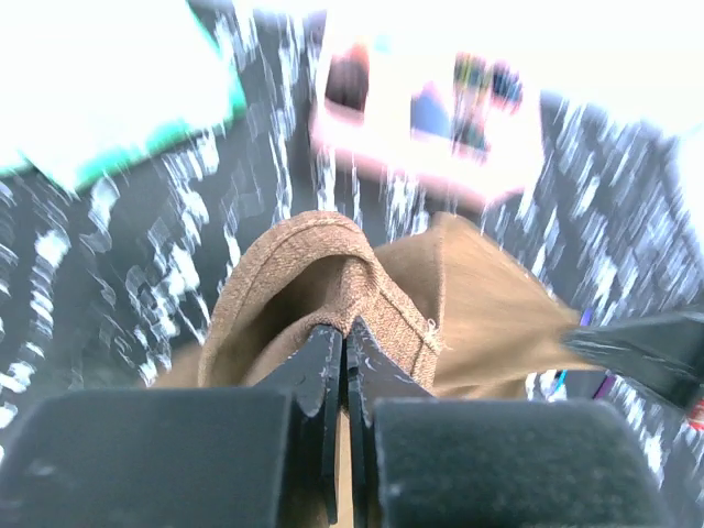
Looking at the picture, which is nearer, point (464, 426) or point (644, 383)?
point (464, 426)

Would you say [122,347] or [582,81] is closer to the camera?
[122,347]

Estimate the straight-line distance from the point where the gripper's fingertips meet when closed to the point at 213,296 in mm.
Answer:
354

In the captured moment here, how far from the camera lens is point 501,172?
0.59 metres

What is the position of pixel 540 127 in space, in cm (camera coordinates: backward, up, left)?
(-77.0, 25.5, -33.8)

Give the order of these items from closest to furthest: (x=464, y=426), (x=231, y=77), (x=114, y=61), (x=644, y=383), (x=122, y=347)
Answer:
(x=464, y=426), (x=644, y=383), (x=122, y=347), (x=114, y=61), (x=231, y=77)

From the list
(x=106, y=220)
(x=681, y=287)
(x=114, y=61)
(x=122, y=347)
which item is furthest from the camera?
(x=681, y=287)

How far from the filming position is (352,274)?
5.61 inches

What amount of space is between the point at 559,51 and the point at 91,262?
737mm

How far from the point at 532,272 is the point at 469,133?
0.738 feet

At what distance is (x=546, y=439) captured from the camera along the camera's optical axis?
0.03 metres

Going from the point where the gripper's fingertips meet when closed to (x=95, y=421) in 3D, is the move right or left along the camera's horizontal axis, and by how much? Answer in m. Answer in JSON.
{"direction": "left", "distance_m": 0.018}

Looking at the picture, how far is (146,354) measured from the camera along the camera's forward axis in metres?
0.43

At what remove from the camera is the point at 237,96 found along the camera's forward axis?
0.55 meters

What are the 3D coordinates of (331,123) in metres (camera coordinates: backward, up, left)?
(-0.516, 0.174, 0.026)

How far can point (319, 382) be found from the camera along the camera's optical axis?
3.42 inches

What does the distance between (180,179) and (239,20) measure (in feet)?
0.95

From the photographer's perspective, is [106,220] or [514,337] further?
[106,220]

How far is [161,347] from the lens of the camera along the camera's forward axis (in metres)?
0.43

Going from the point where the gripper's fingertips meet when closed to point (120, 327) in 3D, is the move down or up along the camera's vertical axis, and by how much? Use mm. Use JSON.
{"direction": "down", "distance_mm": 40}

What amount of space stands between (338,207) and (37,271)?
13.26 inches

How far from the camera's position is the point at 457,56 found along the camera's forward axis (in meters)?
0.65

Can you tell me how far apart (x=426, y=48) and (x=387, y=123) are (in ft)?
0.56

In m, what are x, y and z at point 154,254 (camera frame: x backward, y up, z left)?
(-0.464, 0.015, 0.217)

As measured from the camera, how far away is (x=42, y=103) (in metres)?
0.46

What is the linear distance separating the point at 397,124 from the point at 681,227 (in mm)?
626

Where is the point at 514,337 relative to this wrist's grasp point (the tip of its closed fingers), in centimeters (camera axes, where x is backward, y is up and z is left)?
(-14.7, -2.9, -11.3)
